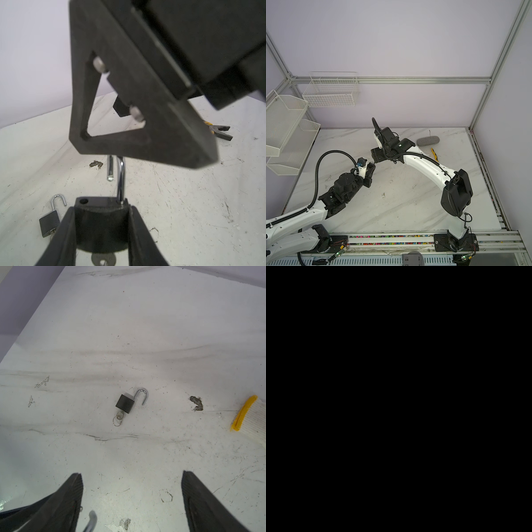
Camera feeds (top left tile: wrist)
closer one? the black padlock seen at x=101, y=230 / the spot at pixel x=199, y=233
The black padlock seen at x=101, y=230, by the look of it.

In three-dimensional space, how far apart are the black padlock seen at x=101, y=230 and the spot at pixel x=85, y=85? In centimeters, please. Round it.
About 7cm.

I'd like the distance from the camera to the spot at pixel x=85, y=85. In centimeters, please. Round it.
Its depth is about 7cm.

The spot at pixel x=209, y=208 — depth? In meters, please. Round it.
Roughly 0.30m.

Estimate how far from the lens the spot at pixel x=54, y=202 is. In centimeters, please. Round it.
That's 27cm.

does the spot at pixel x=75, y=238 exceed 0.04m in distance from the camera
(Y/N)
Y

